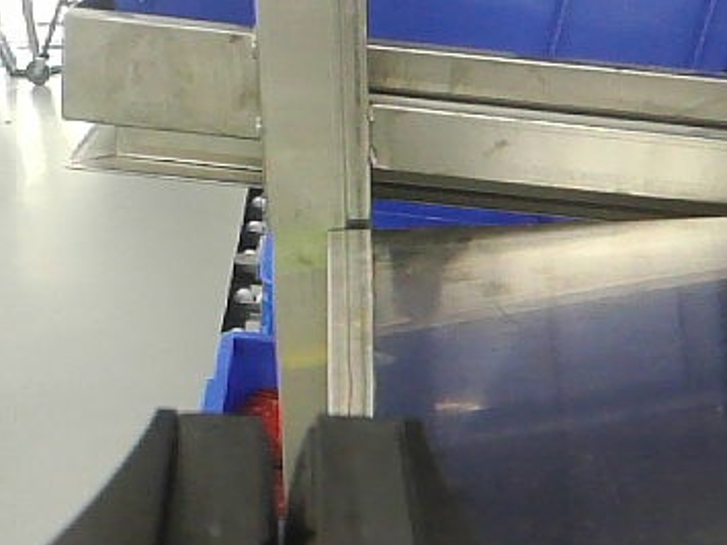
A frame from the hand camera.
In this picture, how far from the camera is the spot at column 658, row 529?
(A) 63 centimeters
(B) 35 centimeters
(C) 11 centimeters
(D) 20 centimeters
B

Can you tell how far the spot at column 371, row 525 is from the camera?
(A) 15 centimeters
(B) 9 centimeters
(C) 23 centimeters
B

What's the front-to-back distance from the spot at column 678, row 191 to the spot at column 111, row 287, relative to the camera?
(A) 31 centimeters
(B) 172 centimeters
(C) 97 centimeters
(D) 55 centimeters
B

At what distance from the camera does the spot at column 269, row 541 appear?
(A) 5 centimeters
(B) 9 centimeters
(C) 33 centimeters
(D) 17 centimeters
B

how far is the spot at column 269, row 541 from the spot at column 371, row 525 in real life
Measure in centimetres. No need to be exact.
1 centimeter

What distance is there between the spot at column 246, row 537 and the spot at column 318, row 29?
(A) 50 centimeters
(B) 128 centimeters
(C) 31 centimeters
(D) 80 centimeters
A

